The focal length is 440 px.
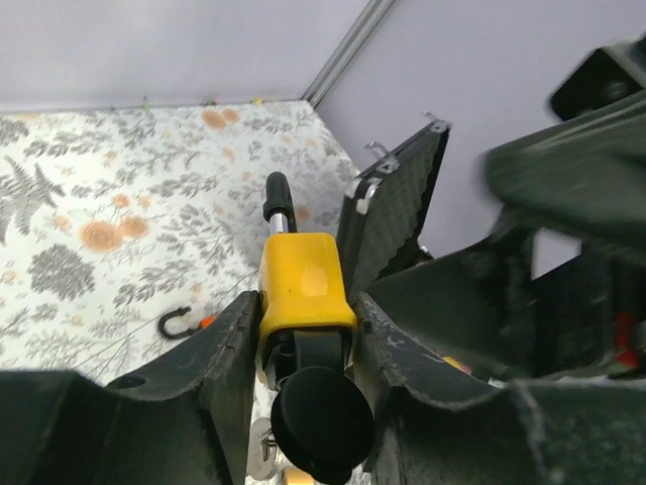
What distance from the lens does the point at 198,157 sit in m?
0.620

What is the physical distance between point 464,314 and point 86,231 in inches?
16.69

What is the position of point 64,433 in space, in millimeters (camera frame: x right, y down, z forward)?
(-23, 17, 37)

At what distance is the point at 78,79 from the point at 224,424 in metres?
0.569

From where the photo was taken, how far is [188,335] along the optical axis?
1.513 feet

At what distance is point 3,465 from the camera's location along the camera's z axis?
3.0 centimetres

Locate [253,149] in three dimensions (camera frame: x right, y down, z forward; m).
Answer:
(-0.112, -0.151, 0.700)

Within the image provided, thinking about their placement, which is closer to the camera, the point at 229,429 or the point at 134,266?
the point at 229,429

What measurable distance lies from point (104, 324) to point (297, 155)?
444 mm

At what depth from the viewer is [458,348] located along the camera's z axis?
0.577 feet

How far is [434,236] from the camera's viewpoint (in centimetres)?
82.1

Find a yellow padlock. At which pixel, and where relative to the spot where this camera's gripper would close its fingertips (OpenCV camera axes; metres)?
(305, 281), offset (0.001, -0.009, -0.025)

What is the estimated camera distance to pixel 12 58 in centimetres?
45.0

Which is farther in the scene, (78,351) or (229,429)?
(78,351)

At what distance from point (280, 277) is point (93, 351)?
1.173 ft

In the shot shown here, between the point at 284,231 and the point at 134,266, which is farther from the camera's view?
the point at 134,266

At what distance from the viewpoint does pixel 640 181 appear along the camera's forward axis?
100mm

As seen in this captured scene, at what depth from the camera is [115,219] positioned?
49.0 cm
